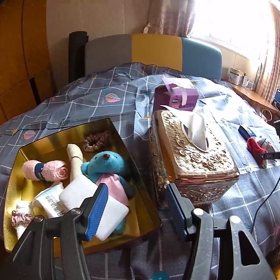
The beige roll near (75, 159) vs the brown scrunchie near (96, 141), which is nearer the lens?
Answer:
the beige roll
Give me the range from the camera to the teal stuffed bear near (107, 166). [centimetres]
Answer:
20.2 centimetres
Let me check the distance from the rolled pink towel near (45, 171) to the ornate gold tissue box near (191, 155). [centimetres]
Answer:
26.6 centimetres
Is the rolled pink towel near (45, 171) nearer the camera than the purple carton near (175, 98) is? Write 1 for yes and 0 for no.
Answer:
1
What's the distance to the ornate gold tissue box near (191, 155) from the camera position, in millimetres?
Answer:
160 millimetres
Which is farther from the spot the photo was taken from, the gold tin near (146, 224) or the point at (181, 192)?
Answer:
the gold tin near (146, 224)
